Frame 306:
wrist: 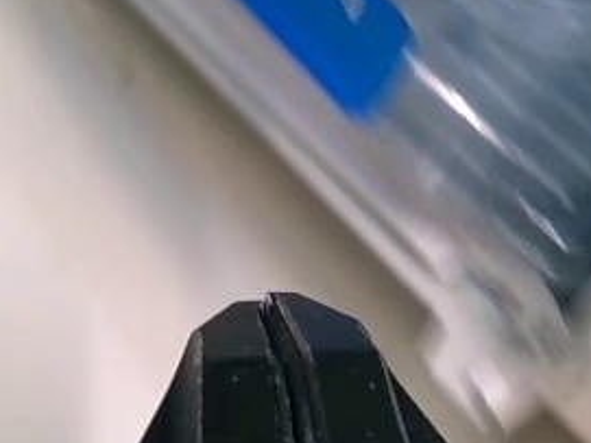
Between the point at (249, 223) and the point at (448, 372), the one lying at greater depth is the point at (249, 223).
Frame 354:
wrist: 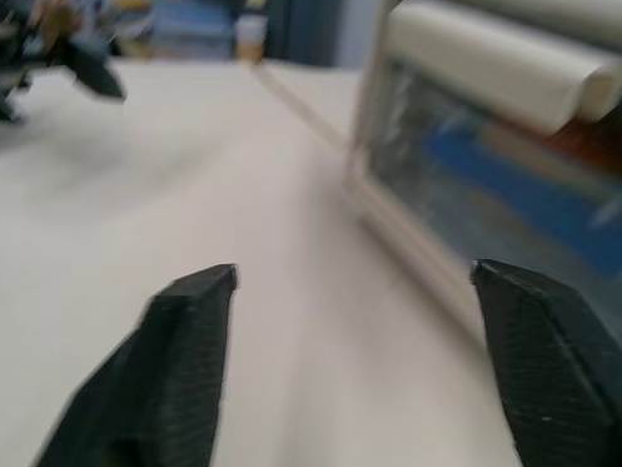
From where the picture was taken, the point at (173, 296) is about 7.8 cm away.
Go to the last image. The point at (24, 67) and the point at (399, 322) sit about 33.2 cm from each other.
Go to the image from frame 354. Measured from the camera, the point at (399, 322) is 30.2 cm away.
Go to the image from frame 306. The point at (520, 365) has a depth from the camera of 18.1 cm.
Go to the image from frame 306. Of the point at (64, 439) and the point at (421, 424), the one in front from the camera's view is the point at (421, 424).
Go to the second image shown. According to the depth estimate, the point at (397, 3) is 29.7 cm from the camera.
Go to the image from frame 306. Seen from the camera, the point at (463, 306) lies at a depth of 18.4 cm.
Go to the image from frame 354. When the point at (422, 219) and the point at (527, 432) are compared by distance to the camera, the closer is the point at (527, 432).
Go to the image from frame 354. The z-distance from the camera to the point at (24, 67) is 37.9 cm.
